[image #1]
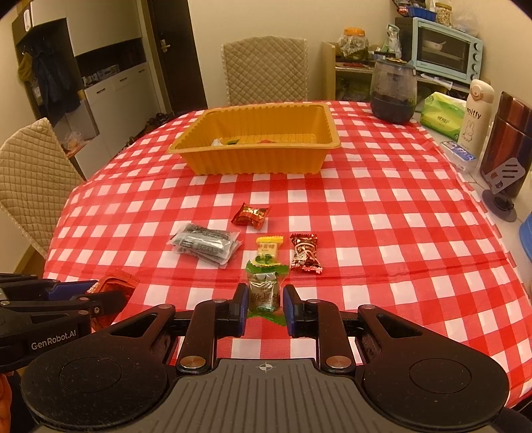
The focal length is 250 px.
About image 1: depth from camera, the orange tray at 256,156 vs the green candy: farther
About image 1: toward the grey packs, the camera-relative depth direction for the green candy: farther
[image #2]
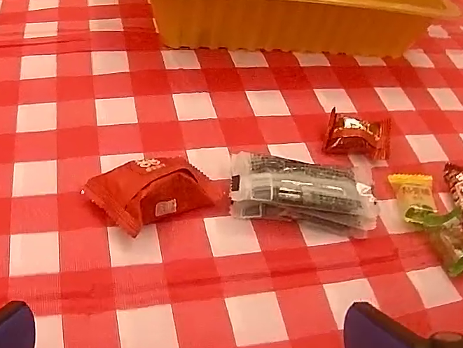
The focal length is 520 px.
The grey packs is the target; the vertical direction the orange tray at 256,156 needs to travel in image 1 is down.
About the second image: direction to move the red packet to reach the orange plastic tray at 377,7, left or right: right
